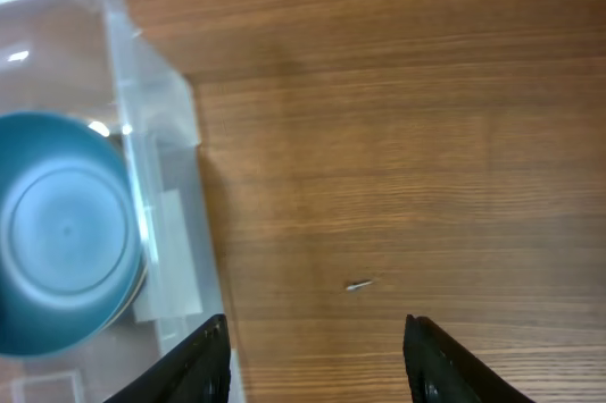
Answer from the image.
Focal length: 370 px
How much lateral travel brings the tool tip in line with the blue bowl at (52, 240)? A rough figure will do. Reply in plain English.
Answer: 26 cm left.
Depth estimate for the blue bowl, please. A rough figure will do. Reply in plain English.
Answer: Estimated at 35 cm.
